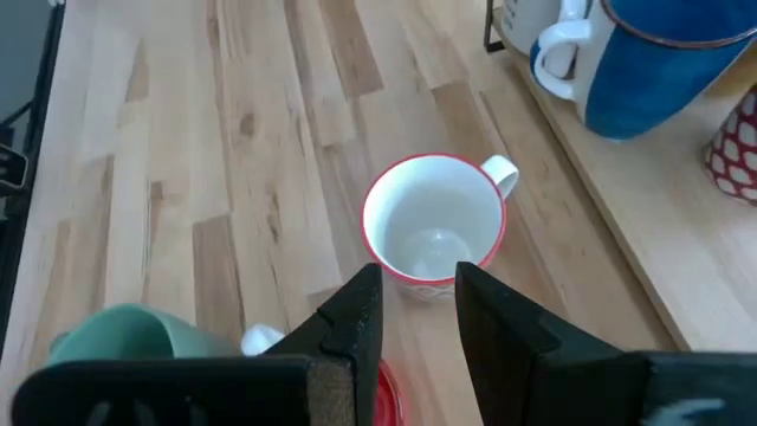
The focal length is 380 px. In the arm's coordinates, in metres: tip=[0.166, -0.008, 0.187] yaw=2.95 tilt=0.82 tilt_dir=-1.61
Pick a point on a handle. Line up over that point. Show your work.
Handle: pixel (498, 166)
Going straight down, the gripper lands at: (443, 355)
Gap right in the image ≈ 0.044 m
Gap up in the image ≈ 0.104 m
Image right, in the arm's axes = (cos(yaw), sin(yaw)) = (cos(2.95), sin(2.95)) = (-0.982, 0.190)
Image up, in the arm's axes = (-sin(yaw), cos(yaw)) = (-0.190, -0.982)
Move = gap right * image right + gap up * image up = 0.044 * (-0.982, 0.190) + 0.104 * (-0.190, -0.982) = (-0.063, -0.094) m
Goal = tip + move = (0.166, -0.008) + (-0.063, -0.094) = (0.103, -0.102) m
Length of the move = sqrt((-0.063)^2 + (-0.094)^2) = 0.113 m
Already lined up (within 0.02 m)? 0.113 >= 0.02, so no
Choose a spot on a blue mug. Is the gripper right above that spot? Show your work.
Blue mug: pixel (658, 46)
Going straight down, the gripper lands at: (443, 355)
Gap right in the image ≈ 0.126 m
Gap up in the image ≈ 0.139 m
Image right, in the arm's axes = (cos(yaw), sin(yaw)) = (cos(2.95), sin(2.95)) = (-0.982, 0.190)
Image up, in the arm's axes = (-sin(yaw), cos(yaw)) = (-0.190, -0.982)
Move = gap right * image right + gap up * image up = 0.126 * (-0.982, 0.190) + 0.139 * (-0.190, -0.982) = (-0.150, -0.113) m
Goal = tip + move = (0.166, -0.008) + (-0.150, -0.113) = (0.016, -0.121) m
Length of the move = sqrt((-0.150)^2 + (-0.113)^2) = 0.188 m
Lined up (within 0.02 m)? 0.188 >= 0.02, so no
